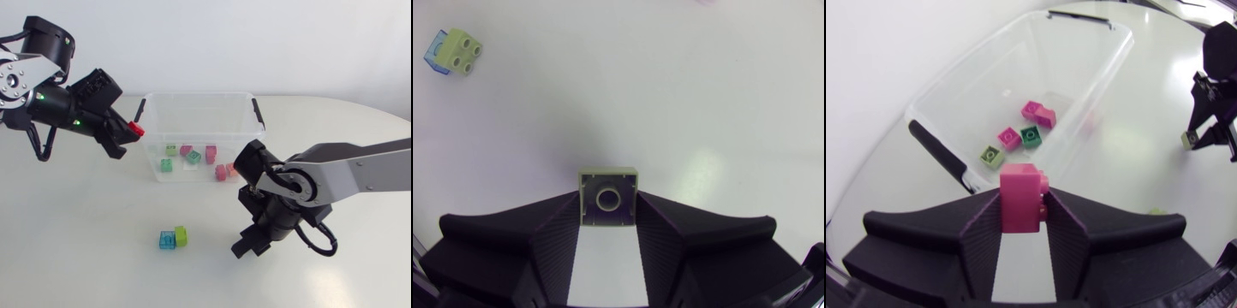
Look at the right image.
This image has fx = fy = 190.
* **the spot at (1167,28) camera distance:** 0.49 m.
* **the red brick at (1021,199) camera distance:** 0.10 m.
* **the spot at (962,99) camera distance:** 0.26 m.
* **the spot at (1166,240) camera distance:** 0.04 m.
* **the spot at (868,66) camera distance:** 0.33 m.
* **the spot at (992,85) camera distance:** 0.29 m.
